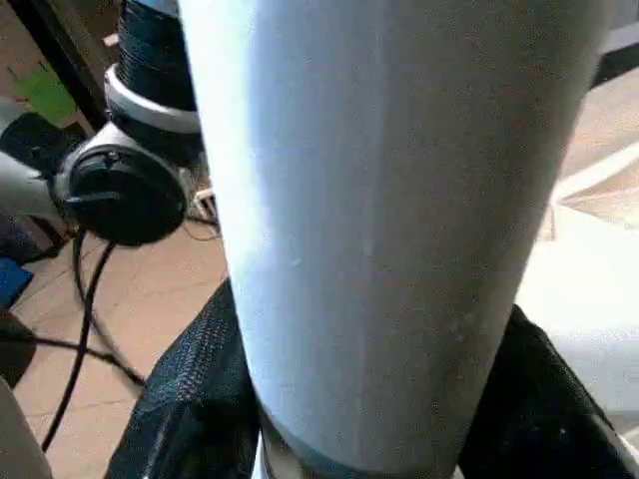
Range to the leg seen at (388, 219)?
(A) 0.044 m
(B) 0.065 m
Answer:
(A) 0.044 m
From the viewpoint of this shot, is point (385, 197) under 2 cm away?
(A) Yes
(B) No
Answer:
(B) No
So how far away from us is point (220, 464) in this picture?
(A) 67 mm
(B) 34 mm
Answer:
(A) 67 mm
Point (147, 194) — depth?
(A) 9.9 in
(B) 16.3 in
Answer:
(A) 9.9 in
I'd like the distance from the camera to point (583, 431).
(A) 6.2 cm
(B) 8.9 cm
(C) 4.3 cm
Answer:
(A) 6.2 cm
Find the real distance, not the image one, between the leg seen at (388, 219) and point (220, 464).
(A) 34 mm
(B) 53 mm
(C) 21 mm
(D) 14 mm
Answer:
(B) 53 mm
